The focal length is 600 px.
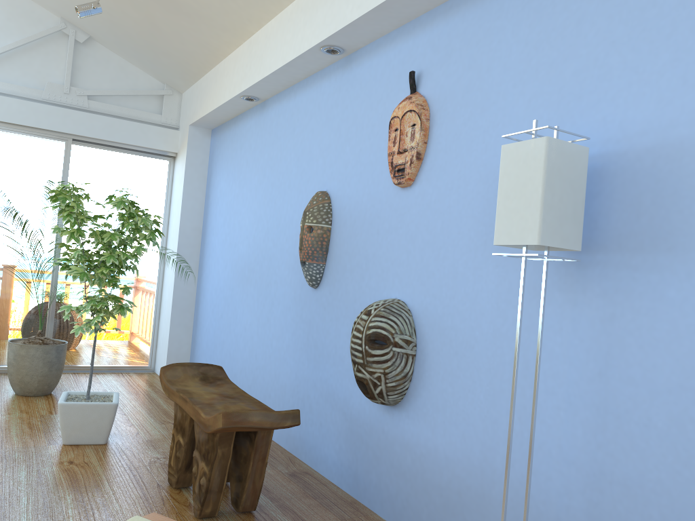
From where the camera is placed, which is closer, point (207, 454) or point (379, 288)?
point (207, 454)

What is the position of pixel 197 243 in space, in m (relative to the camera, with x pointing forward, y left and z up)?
(5.26, 1.31, 0.15)

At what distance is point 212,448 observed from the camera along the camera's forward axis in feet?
7.69

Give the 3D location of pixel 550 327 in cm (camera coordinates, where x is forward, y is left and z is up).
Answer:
(190, -64, -21)

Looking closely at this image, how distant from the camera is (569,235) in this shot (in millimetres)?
1702

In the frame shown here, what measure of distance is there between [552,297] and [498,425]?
1.61 feet

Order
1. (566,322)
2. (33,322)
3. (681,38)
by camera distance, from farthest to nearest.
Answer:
(33,322)
(566,322)
(681,38)

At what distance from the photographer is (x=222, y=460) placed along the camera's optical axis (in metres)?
2.35

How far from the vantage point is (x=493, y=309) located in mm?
2119

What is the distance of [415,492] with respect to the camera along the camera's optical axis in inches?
94.7

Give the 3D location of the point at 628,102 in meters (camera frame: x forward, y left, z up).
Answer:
(1.73, -0.81, 0.46)

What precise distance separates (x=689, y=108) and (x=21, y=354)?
162 inches

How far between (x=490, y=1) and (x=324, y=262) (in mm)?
1526

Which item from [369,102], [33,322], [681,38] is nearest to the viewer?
[681,38]

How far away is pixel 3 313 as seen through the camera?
485 cm

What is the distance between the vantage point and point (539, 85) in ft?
6.65

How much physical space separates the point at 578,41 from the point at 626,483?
4.35 ft

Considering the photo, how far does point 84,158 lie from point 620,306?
15.5 feet

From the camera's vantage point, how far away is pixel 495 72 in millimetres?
2222

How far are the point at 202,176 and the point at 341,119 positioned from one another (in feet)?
7.81

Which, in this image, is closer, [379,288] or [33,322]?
[379,288]

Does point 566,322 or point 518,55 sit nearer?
point 566,322

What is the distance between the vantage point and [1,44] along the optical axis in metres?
4.83
